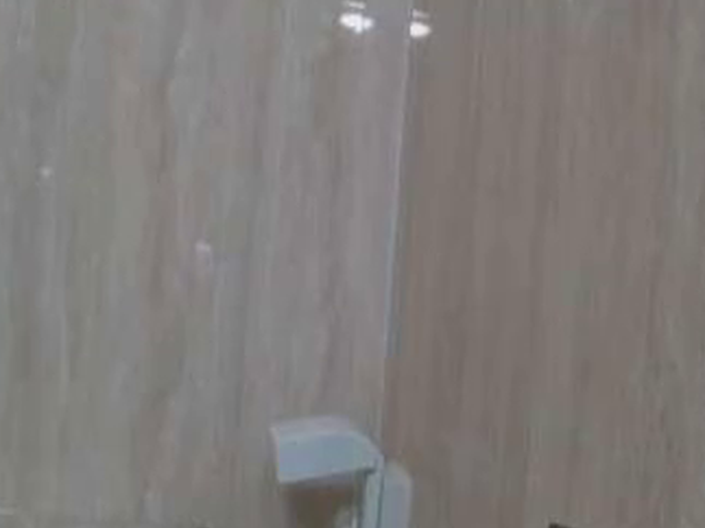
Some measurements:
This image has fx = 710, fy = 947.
From the lens, the point at (70,330) is about 84.4 cm away.
Seen from the camera, the point at (269,297) lies at a depth of 89.7 cm.
From the viewpoint of this photo, the point at (221,171) is 89.8 cm away.
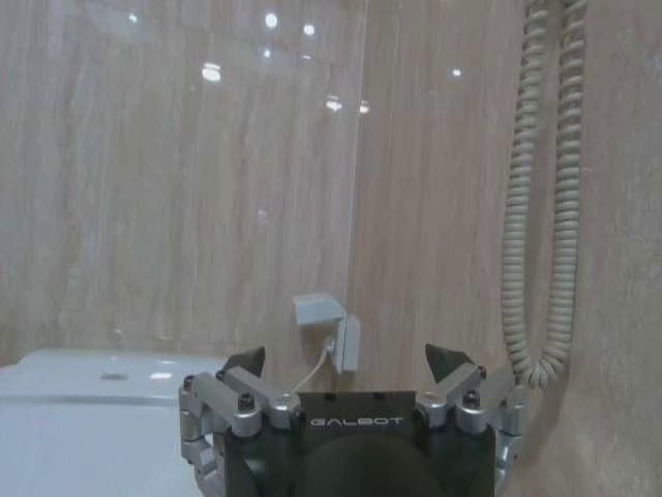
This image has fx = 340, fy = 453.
From the lens, the point at (218,140) is about 86.4 cm away.
Seen from the camera, the point at (596,36) lies at a depth of 27.6 cm.
From the viewpoint of this photo, the point at (163,295) is 82.2 cm away.
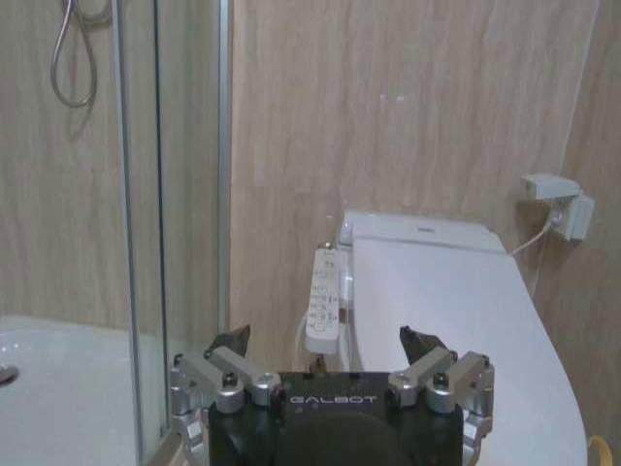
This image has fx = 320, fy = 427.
From the lens, the point at (84,75) is about 101.8 cm away.
Seen from the camera, the point at (596,250) lies at a depth of 85.5 cm.
From the viewpoint of this photo, the point at (410,190) is 102.3 cm away.
